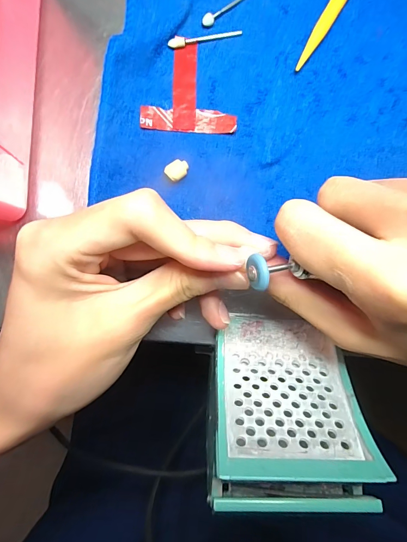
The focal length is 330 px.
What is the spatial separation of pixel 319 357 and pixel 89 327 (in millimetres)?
131

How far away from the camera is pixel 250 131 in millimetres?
206

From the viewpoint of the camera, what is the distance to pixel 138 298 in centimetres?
14.5

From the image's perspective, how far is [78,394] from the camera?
0.15 m

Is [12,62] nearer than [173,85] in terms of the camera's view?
Yes

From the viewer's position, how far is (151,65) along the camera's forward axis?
205 millimetres

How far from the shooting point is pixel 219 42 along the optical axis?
0.679 feet

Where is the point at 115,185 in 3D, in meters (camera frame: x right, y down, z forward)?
(-0.054, -0.053, 0.206)

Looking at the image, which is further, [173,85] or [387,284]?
[173,85]

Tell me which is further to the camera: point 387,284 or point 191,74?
point 191,74

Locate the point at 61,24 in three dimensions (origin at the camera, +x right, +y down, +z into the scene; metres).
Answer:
(-0.095, -0.166, 0.225)

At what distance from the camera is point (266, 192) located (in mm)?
207

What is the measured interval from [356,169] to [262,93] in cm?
7.7

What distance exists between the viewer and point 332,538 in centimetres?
19.9

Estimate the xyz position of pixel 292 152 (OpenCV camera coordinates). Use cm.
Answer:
(5.6, -7.5, 20.6)

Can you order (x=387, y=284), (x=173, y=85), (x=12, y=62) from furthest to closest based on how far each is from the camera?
1. (x=173, y=85)
2. (x=12, y=62)
3. (x=387, y=284)

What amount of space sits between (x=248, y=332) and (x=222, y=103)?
0.14m

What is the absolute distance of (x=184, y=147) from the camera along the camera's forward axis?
20.6cm

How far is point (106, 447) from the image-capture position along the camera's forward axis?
374mm

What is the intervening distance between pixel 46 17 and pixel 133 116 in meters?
0.09

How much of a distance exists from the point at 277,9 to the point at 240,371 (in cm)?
22.7

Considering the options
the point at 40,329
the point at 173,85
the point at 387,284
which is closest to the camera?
the point at 387,284

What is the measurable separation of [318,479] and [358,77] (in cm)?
23.1
